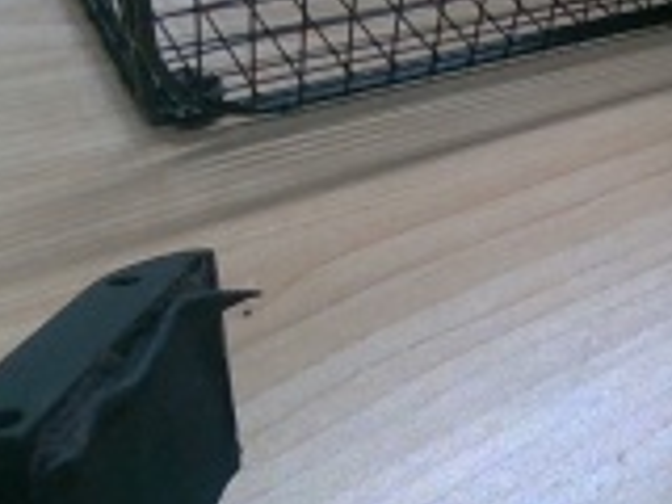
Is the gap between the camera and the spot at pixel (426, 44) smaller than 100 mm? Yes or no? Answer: no
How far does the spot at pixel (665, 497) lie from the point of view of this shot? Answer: 185 mm
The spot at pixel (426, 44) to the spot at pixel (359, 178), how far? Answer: 59 mm
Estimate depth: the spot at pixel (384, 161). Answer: 245 mm
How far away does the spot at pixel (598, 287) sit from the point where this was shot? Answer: 222 mm
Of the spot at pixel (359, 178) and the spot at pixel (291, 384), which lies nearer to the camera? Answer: the spot at pixel (291, 384)
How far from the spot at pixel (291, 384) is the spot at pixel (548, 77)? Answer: 132 mm
